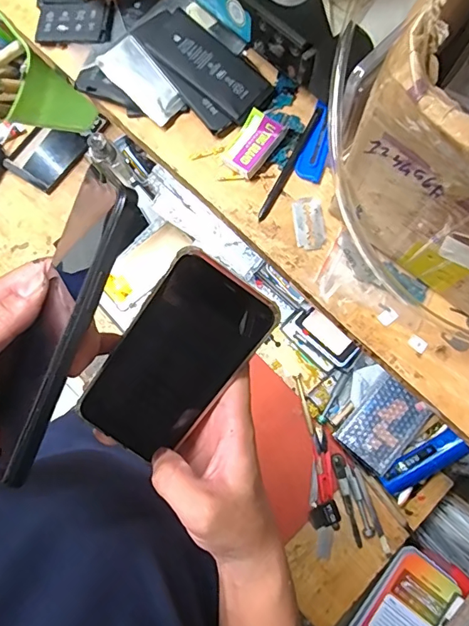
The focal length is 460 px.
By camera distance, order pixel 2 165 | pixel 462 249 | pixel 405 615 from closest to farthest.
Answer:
pixel 462 249 → pixel 405 615 → pixel 2 165

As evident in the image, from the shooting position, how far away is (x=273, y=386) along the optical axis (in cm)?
70.9

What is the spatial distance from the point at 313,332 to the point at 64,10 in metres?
0.483

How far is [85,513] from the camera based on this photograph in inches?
12.50

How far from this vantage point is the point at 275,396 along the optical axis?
70.4 cm

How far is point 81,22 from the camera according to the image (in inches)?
14.95

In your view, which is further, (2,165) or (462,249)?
(2,165)

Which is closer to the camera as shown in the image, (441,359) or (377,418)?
(441,359)

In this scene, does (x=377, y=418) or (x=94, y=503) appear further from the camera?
(x=377, y=418)

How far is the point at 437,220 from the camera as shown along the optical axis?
0.861ft

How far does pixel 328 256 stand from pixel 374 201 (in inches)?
2.47

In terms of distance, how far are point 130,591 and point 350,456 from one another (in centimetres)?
46.3

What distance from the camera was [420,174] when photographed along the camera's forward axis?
243mm

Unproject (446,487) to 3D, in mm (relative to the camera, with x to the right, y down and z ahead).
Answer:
(305, 250, 663)

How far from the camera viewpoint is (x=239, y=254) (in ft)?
2.047

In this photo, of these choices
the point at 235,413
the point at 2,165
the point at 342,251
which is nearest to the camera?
the point at 235,413

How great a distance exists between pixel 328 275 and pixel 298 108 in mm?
142

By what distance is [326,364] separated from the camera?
71.4 cm

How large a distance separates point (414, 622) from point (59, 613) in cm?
57.7

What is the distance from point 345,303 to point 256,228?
3.47 inches

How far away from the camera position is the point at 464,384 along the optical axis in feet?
1.059

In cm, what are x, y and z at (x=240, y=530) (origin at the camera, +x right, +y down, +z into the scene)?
(0.4, 13.6, 28.8)

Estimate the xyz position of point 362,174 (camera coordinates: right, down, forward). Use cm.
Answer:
(7.8, -8.5, 28.2)
